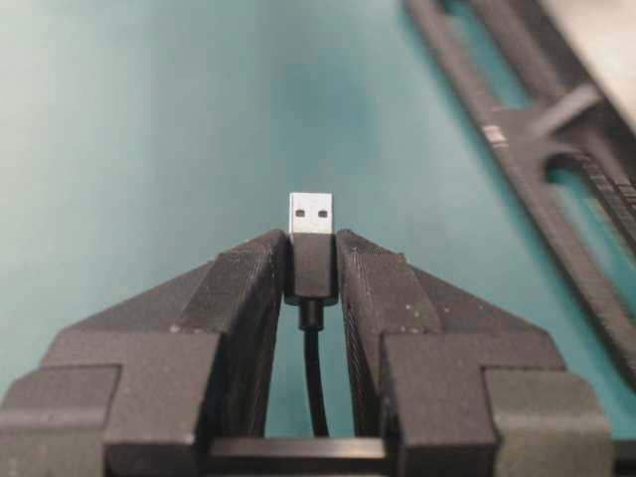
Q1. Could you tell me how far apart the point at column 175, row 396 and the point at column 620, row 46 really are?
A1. About 10.1 inches apart.

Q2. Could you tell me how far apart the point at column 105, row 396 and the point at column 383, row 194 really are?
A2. About 6.9 inches apart.

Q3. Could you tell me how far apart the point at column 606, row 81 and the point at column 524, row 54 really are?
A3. About 1.6 inches apart.

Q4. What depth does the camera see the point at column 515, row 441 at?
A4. I'd say 2.7 inches.

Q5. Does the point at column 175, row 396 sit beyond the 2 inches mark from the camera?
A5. yes

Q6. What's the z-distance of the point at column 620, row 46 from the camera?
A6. Looks like 10.4 inches.

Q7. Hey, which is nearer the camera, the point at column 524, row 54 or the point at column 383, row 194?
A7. The point at column 383, row 194.

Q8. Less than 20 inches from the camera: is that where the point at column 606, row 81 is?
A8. yes

